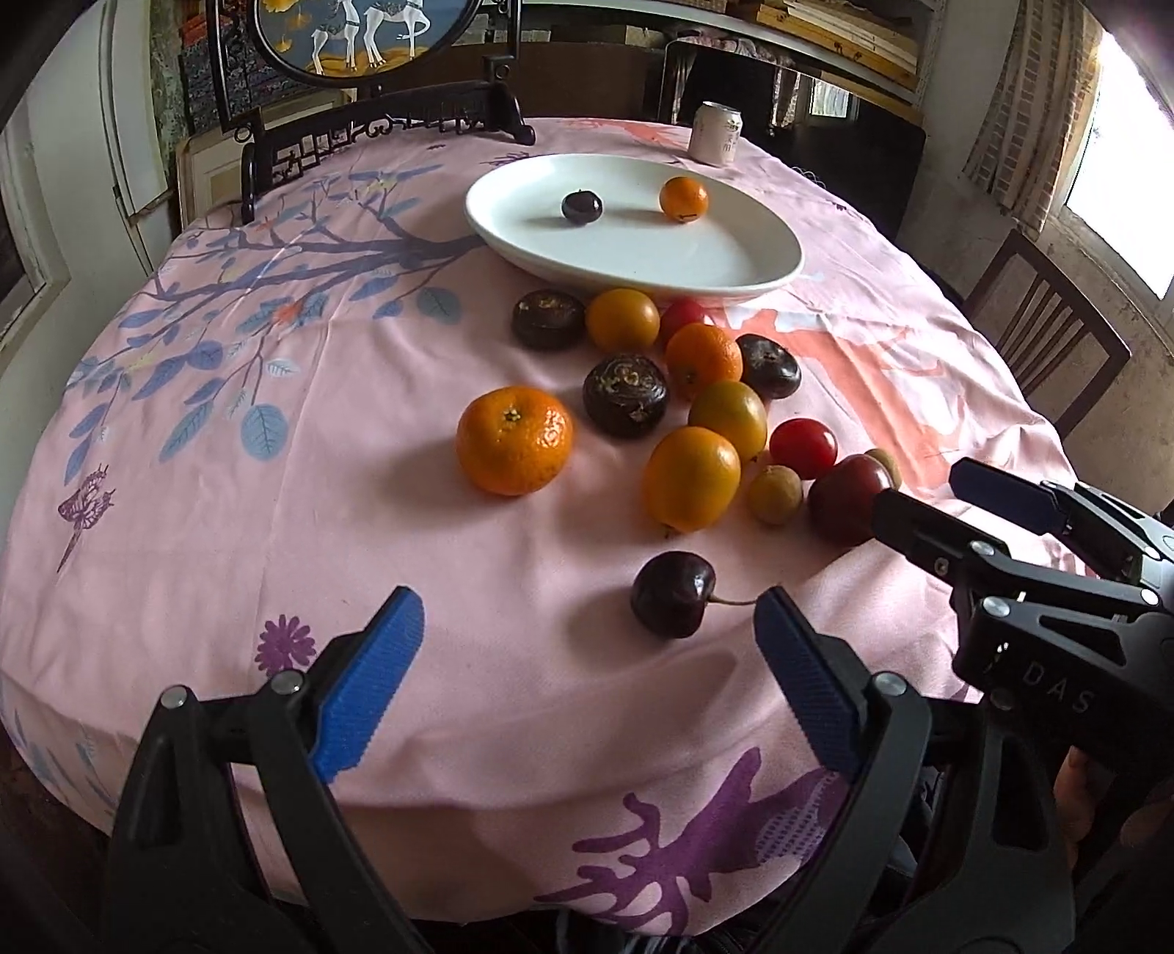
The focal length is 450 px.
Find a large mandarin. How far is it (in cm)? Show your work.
Location: (513, 438)
Endpoints: (456, 430), (571, 451)
Size in the image = sqrt((571 - 456)^2 + (451 - 430)^2) = 117 px
Physical size ≈ 4.4 cm
Depth = focal length * physical size / size in the image = 450 * 4.4 / 117 = 16.9 cm
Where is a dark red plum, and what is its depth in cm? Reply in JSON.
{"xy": [843, 497], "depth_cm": 16.1}
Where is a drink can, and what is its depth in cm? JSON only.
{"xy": [717, 132], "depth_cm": 45.5}
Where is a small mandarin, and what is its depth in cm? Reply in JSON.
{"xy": [684, 197], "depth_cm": 31.1}
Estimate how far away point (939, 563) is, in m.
0.098
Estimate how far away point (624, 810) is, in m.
0.096
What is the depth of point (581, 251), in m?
0.288
